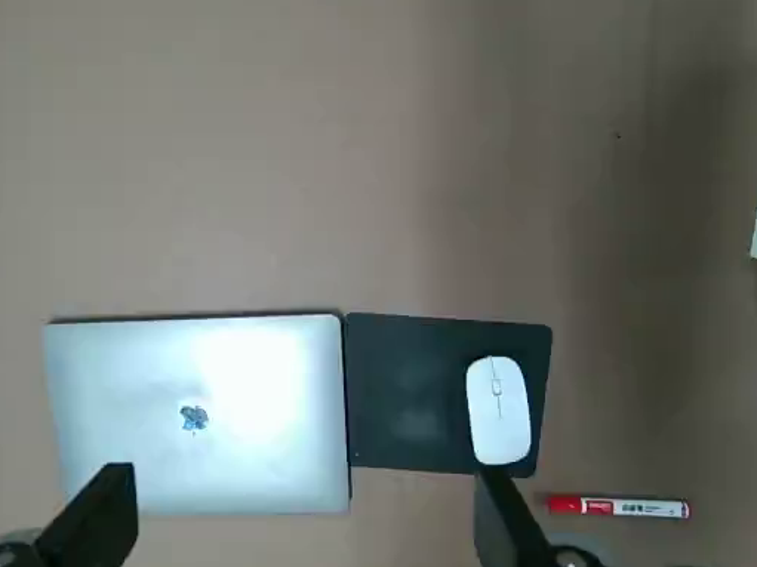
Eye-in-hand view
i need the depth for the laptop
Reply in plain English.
That's 0.585 m.
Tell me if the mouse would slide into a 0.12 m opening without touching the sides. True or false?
True.
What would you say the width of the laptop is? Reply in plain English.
Something like 0.210 m.
